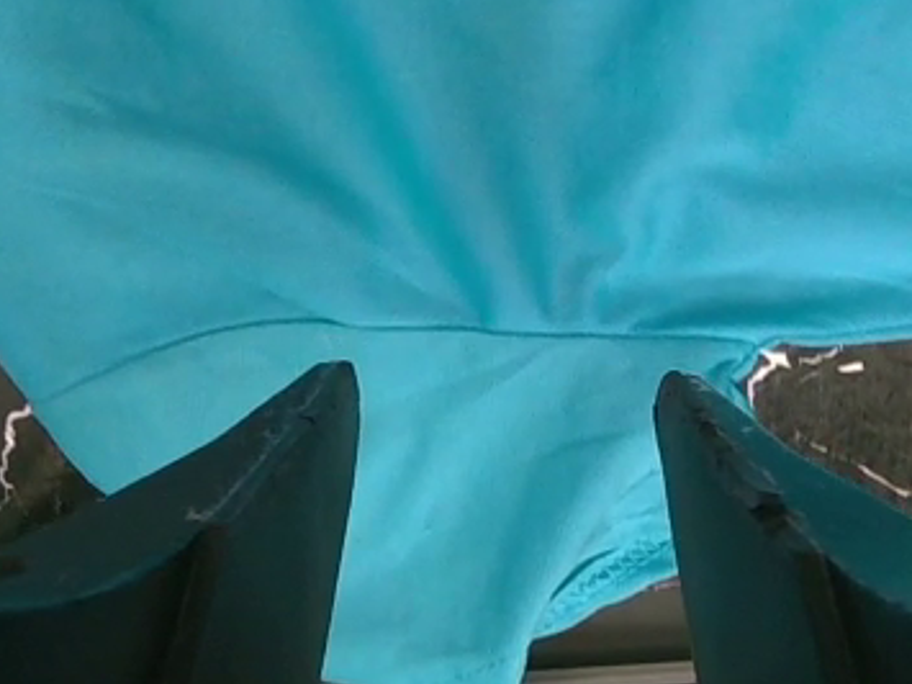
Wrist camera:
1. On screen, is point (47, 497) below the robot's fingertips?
yes
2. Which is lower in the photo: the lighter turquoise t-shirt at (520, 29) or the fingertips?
the fingertips
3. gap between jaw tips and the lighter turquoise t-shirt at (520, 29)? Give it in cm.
10.4
